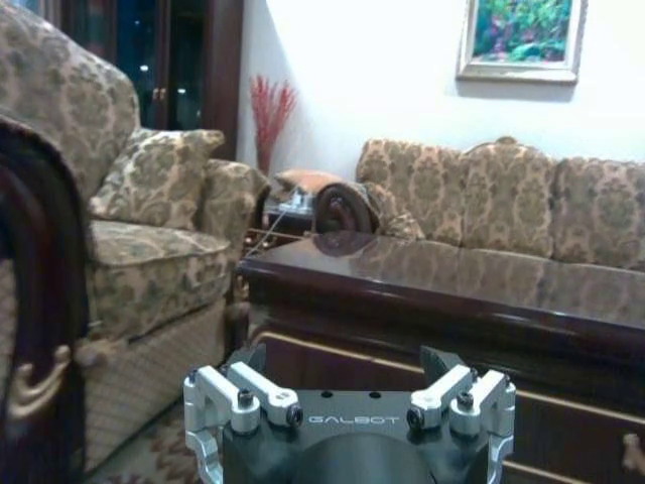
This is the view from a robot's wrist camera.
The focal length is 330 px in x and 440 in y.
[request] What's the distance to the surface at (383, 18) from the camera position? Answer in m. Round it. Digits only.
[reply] 2.61
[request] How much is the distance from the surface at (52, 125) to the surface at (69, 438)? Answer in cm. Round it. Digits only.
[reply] 90
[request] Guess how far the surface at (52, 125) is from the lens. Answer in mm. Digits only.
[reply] 1191
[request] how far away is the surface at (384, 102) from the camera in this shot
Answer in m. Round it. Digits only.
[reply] 2.64
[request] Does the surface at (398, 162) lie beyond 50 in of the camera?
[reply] yes
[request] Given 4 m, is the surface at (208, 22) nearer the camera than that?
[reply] yes
